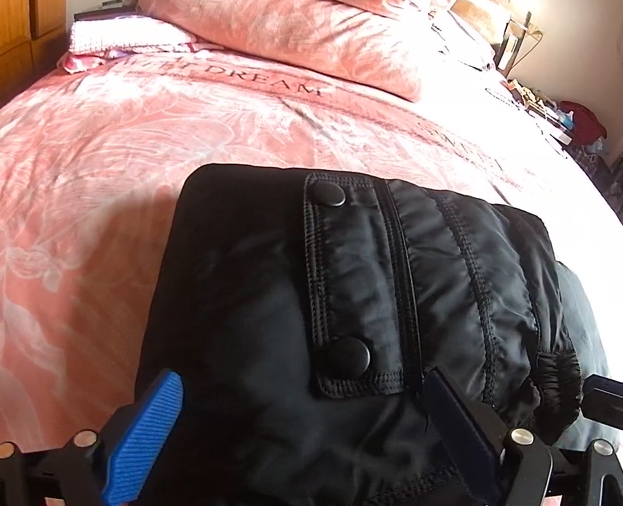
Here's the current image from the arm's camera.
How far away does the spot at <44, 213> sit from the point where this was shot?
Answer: 214 mm.
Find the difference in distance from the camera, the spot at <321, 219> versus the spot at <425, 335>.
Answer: 31 mm.
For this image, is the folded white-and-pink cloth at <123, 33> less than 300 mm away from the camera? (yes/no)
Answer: No.
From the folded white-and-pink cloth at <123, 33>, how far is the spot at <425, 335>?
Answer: 708 mm.
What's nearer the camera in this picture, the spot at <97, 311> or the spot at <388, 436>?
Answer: The spot at <388, 436>.
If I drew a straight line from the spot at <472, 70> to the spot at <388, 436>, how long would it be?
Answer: 1682 mm.
